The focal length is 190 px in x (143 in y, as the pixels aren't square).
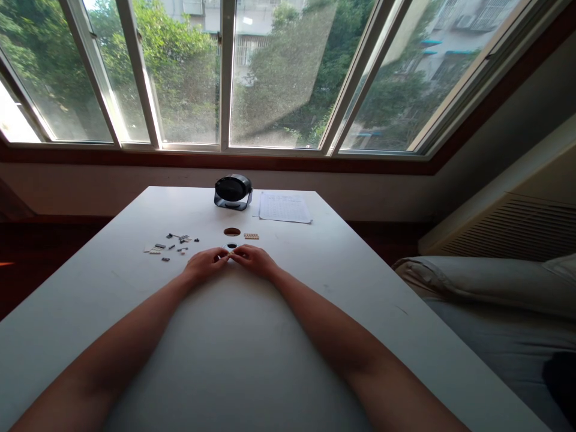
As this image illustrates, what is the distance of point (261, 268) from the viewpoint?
0.47 meters

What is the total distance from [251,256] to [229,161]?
3.691 feet

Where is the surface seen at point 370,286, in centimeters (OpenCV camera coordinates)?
(19.7, 23.8, 56.6)

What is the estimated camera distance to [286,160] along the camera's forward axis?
1.45m

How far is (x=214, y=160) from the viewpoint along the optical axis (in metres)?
1.28

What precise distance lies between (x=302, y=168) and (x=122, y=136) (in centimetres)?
134.1

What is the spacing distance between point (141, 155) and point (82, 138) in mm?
401

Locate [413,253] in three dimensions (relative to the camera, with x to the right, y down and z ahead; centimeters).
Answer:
(114.3, 47.4, 224.9)

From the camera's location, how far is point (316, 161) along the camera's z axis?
1.50m

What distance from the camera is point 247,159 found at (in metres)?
1.33

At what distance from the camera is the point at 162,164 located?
1269mm

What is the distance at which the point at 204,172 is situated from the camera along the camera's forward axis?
1.40m

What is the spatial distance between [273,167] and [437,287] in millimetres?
1267

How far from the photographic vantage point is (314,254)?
2.045 ft

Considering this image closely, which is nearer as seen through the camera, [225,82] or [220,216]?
[220,216]

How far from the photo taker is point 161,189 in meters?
0.85

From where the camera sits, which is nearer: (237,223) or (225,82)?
(237,223)

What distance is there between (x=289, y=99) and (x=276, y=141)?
0.952ft

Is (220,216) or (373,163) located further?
(373,163)

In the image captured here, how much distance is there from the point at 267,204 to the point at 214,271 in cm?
51.8

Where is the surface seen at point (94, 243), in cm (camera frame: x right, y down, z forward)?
(-60.1, 11.8, 44.4)
